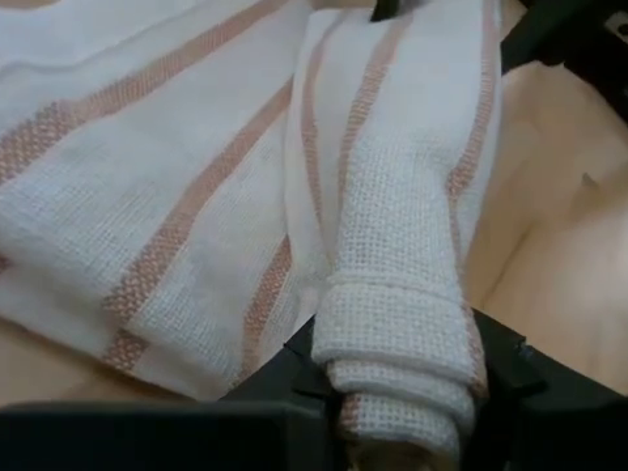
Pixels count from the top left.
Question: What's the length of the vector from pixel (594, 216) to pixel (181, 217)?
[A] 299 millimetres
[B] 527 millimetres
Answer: A

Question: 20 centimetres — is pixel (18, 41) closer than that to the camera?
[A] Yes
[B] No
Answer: A

